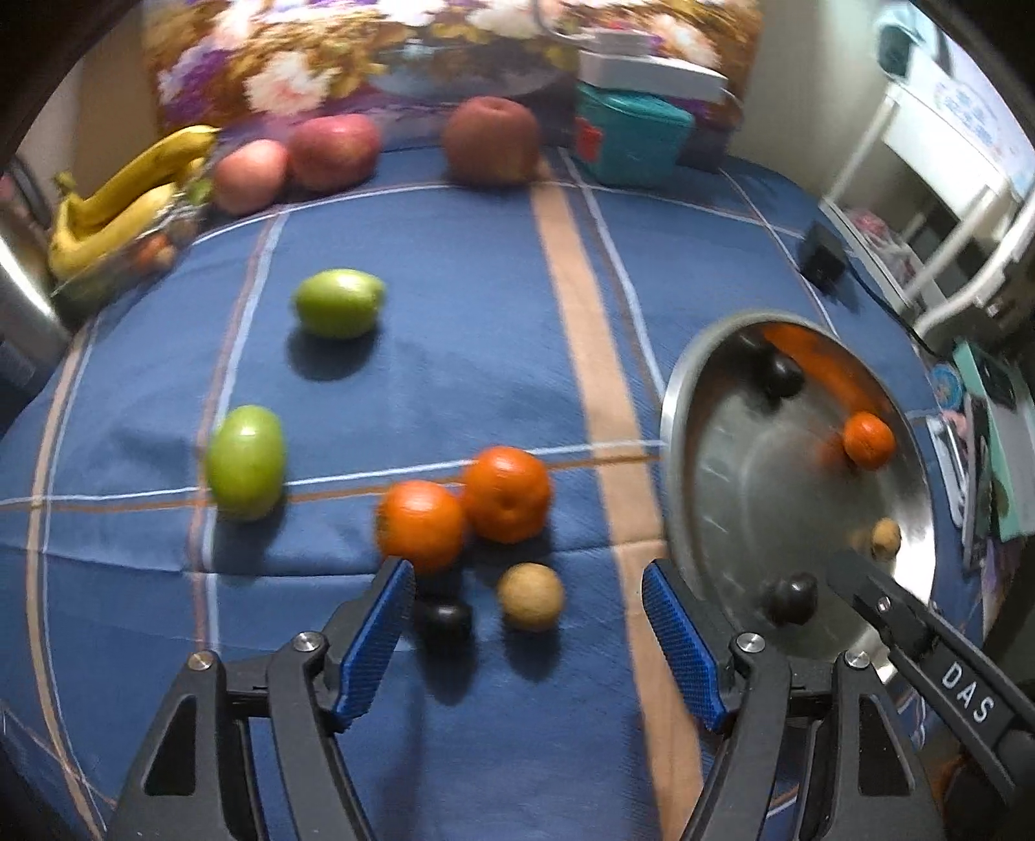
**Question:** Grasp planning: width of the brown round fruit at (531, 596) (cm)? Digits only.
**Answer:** 2.4

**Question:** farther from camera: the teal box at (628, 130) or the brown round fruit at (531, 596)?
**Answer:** teal box

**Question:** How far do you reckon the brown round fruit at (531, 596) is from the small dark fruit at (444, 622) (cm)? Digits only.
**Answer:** 3.2

